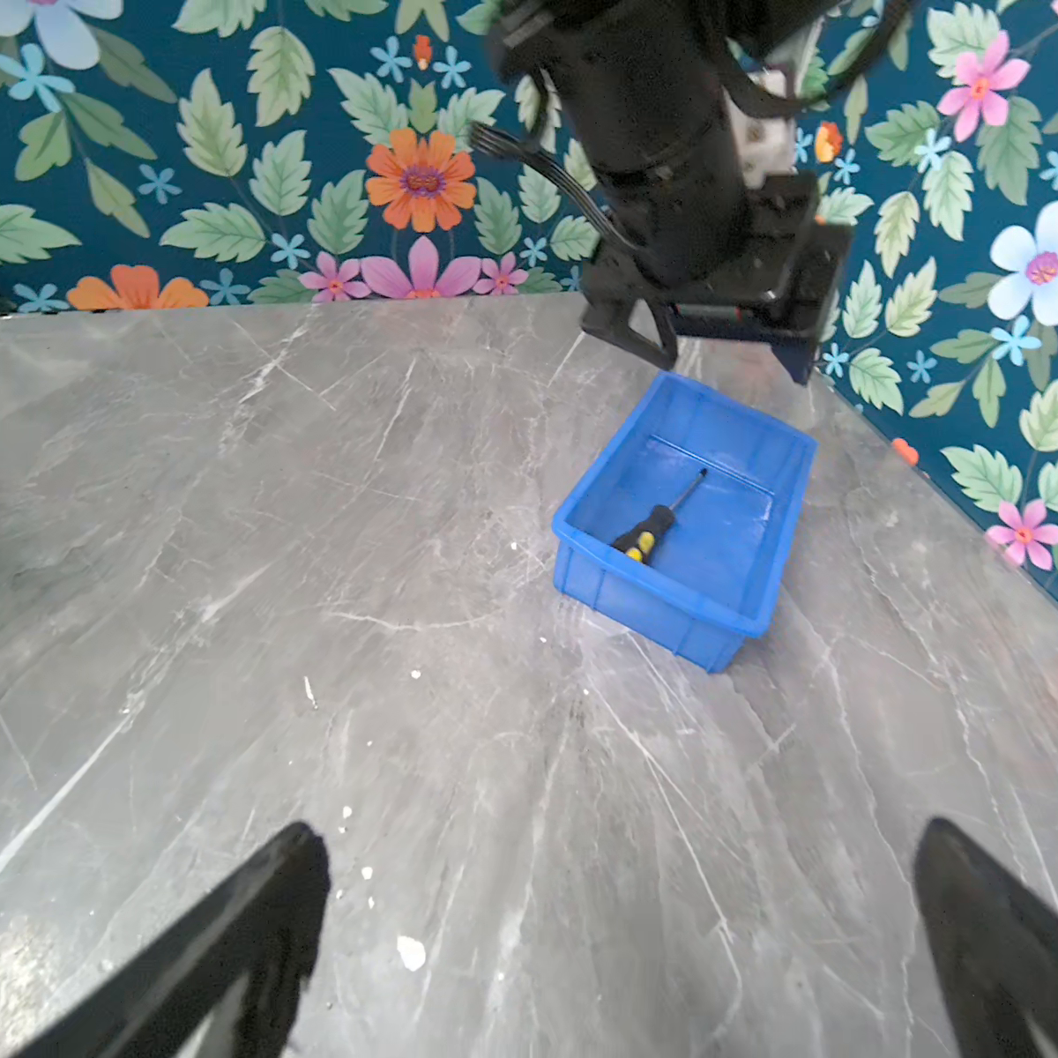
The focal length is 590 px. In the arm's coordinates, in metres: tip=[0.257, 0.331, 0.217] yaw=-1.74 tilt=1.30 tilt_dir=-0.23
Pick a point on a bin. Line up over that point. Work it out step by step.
Bin: pixel (644, 596)
Going straight down, the gripper lands at: (479, 1051)
Offset right in the image ≈ 0.064 m
Offset up in the image ≈ 0.185 m
Image right, in the arm's axes = (cos(yaw), sin(yaw)) = (cos(-1.74), sin(-1.74)) = (-0.168, -0.986)
Image up, in the arm's axes = (-sin(yaw), cos(yaw)) = (0.986, -0.168)
Move = offset right × image right + offset up × image up = 0.064 × (-0.168, -0.986) + 0.185 × (0.986, -0.168) = (0.172, -0.094) m
Goal = tip + move = (0.257, 0.331) + (0.172, -0.094) = (0.429, 0.237) m
Length of the move = √(0.172² + (-0.094)²) = 0.196 m
Already lined up (within 0.02 m)? 0.196 ≥ 0.02, so no
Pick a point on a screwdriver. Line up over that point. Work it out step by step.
Screwdriver: pixel (649, 527)
Going straight down, the gripper lands at: (479, 1051)
Offset right in the image ≈ 0.078 m
Offset up in the image ≈ 0.263 m
Image right, in the arm's axes = (cos(yaw), sin(yaw)) = (cos(-1.74), sin(-1.74)) = (-0.168, -0.986)
Image up, in the arm's axes = (-sin(yaw), cos(yaw)) = (0.986, -0.168)
Move = offset right × image right + offset up × image up = 0.078 × (-0.168, -0.986) + 0.263 × (0.986, -0.168) = (0.246, -0.121) m
Goal = tip + move = (0.257, 0.331) + (0.246, -0.121) = (0.503, 0.210) m
Length of the move = √(0.246² + (-0.121)²) = 0.274 m
Already lined up (within 0.02 m)? 0.274 ≥ 0.02, so no
